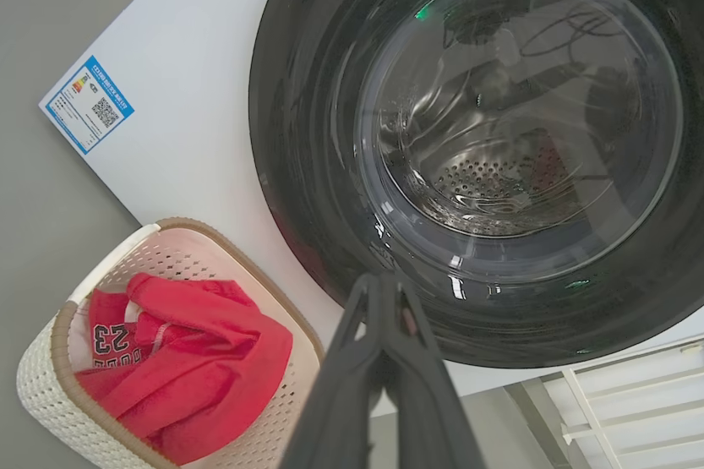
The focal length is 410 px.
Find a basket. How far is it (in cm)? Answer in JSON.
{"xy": [175, 248], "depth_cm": 43.9}
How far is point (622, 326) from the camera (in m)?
0.39
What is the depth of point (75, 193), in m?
0.46
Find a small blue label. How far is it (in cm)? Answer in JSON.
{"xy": [88, 107], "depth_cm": 43.5}
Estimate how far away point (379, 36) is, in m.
0.35
